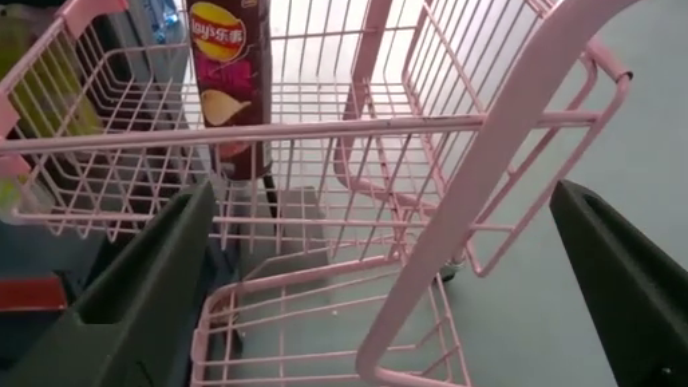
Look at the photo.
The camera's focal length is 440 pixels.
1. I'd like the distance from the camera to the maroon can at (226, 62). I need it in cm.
Approximately 38.0 centimeters.
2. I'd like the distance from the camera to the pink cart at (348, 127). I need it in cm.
Approximately 29.4 centimeters.
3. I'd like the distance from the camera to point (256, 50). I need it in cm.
Approximately 37.9 centimeters.
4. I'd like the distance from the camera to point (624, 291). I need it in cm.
Approximately 8.7 centimeters.
